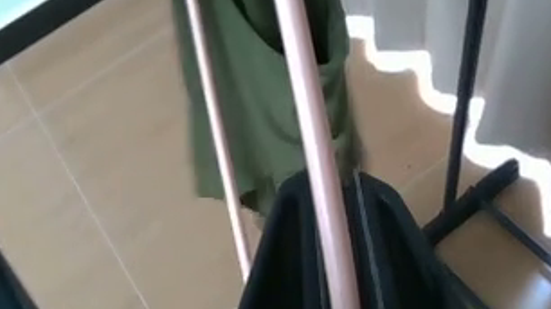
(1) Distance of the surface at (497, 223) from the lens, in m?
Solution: 1.182 m
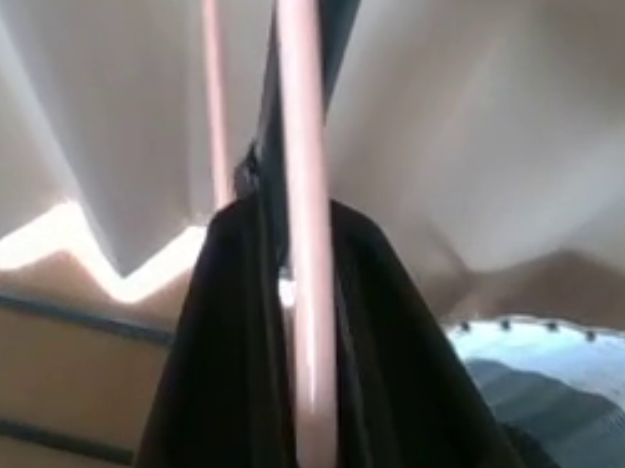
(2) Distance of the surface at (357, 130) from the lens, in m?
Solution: 0.612 m
